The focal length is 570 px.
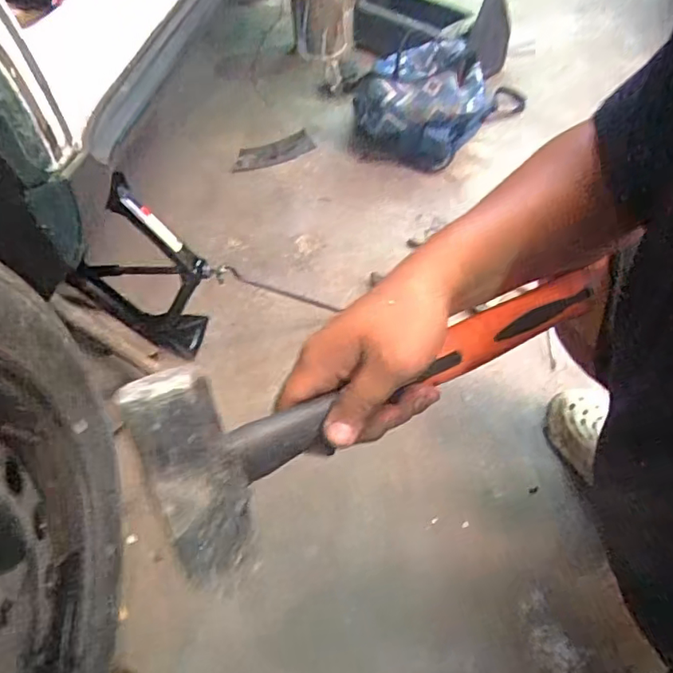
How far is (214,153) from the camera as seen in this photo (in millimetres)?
1374

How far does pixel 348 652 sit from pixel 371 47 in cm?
173.3

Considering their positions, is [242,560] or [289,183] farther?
[289,183]

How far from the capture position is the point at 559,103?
1.685 metres

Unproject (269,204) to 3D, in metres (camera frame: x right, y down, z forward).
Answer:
(-0.159, -0.314, 1.348)

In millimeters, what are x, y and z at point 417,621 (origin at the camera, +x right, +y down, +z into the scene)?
(110, 389, 771)

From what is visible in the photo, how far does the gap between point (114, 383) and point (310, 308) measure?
372mm

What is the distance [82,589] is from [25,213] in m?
0.412

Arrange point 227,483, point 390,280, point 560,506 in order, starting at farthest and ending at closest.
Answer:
point 560,506
point 390,280
point 227,483

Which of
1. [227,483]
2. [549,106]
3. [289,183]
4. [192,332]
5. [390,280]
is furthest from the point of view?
[549,106]

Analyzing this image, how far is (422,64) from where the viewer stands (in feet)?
4.845

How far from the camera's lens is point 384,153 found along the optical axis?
4.736ft

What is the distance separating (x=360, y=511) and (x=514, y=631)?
257 mm

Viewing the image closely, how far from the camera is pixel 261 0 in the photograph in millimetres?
2036

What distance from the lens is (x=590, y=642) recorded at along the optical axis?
71.7 centimetres

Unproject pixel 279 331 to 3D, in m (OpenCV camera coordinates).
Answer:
(-0.107, -0.010, 1.066)

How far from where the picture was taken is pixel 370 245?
1222 mm

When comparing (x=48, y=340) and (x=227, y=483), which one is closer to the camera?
(x=227, y=483)

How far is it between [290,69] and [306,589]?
1452 mm

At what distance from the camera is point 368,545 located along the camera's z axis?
2.720 ft

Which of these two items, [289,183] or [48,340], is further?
[289,183]

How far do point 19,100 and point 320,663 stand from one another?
71.7cm

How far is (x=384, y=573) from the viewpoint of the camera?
80.9 cm
